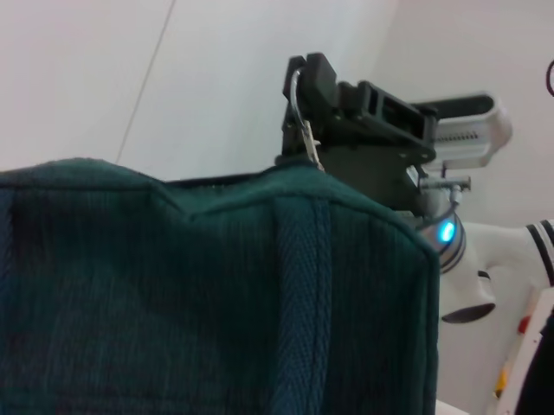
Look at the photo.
For this image, determine the depth of pixel 193,129. Answer in mm. Tell me briefly.
About 771 millimeters from the camera.
For this image, determine the depth of pixel 480,343. Answer in mm. Tell me briefly.
About 1432 millimeters from the camera.
For this image, determine the depth of pixel 200,88. Answer in mm. Tell me briefly.
About 745 millimeters from the camera.
For this image, determine the depth of pixel 432,87. Answer in mm. Tell me briefly.
About 1511 millimeters from the camera.
For this image, determine the depth of pixel 363,25. Answer in mm. Tell me briefly.
About 1313 millimeters from the camera.
For this image, determine the depth of pixel 284,13. Answer in mm. Tell me briefly.
About 891 millimeters from the camera.
